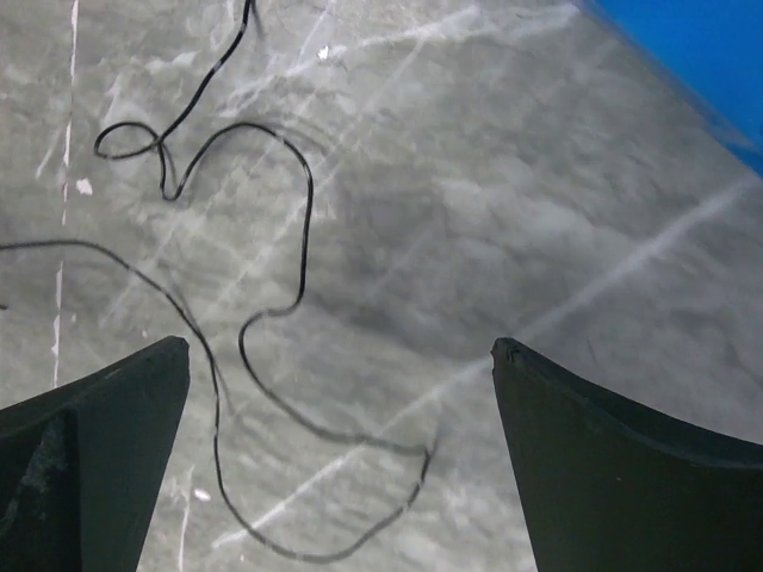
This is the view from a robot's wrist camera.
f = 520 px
Operator: How far are the pincers' tips from the smooth blue plastic bin at pixel (754, 54)? Use a full sentence.
Robot: The smooth blue plastic bin at pixel (754, 54) lies roughly 11.1 cm from the fingertips.
